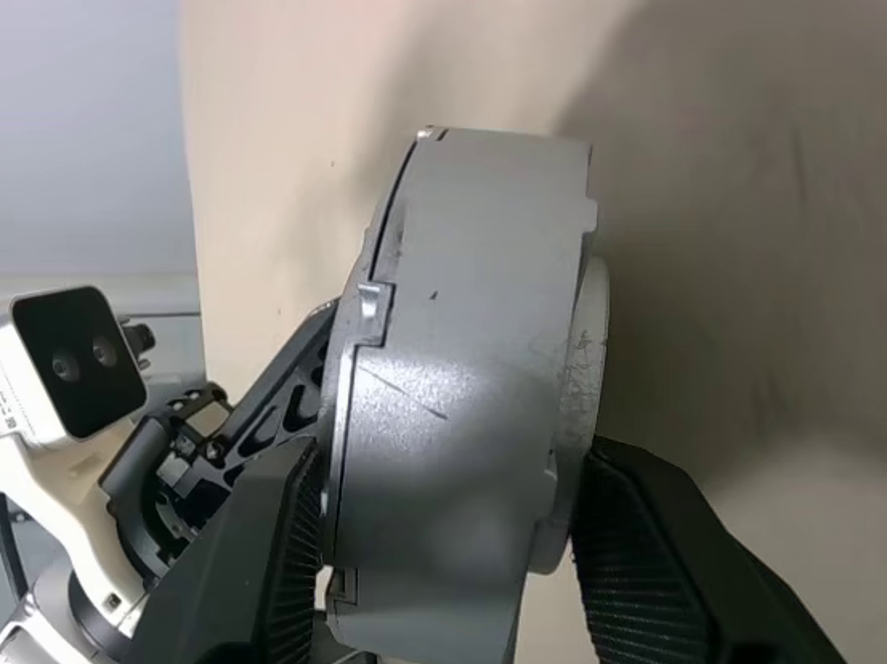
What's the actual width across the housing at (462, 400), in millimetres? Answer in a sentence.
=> A gripper closing on the housing at (462, 400) needs an opening of about 37 millimetres.
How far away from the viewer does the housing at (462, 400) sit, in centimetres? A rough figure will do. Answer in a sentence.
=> The camera sees the housing at (462, 400) at a depth of 8 centimetres.
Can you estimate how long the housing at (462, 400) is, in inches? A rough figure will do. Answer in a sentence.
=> Judging from the image, the housing at (462, 400) is about 3 inches long.
